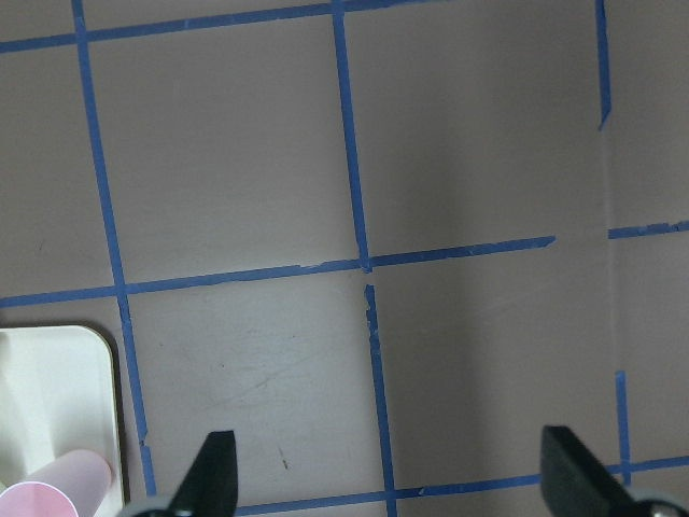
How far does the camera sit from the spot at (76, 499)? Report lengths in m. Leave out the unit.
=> 0.428
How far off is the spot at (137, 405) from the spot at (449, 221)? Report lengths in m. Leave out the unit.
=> 0.360
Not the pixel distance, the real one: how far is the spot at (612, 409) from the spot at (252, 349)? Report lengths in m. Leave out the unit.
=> 0.366
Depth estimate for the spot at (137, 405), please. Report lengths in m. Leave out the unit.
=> 0.499
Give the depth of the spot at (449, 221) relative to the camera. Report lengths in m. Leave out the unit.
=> 0.484
